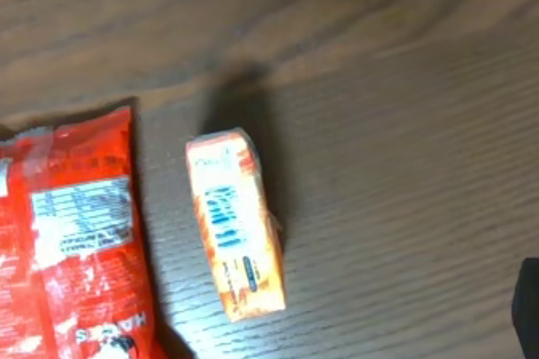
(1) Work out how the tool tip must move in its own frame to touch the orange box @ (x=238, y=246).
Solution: Left: 0.001 meters / down: 0.060 meters / forward: 0.098 meters
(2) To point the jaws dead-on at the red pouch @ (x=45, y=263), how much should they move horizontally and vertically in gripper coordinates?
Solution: Left: 0.088 meters / down: 0.083 meters
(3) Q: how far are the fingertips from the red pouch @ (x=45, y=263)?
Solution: Approx. 0.166 meters
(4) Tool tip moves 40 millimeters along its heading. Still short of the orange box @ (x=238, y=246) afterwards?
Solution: Yes
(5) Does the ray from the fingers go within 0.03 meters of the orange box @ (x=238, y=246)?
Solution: No
